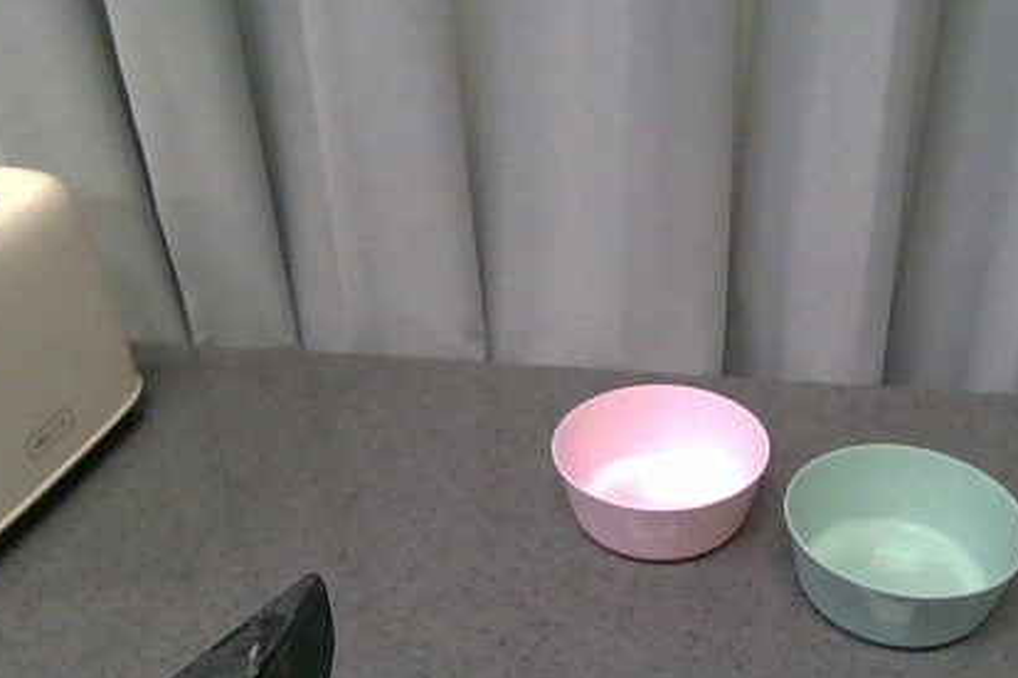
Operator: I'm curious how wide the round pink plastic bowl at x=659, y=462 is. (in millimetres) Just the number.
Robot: 111
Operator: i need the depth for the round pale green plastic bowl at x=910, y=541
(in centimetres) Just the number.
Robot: 52.8
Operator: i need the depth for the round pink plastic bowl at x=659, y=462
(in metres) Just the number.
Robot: 0.593
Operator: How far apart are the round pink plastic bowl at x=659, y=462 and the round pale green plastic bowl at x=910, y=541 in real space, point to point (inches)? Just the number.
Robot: 6.0
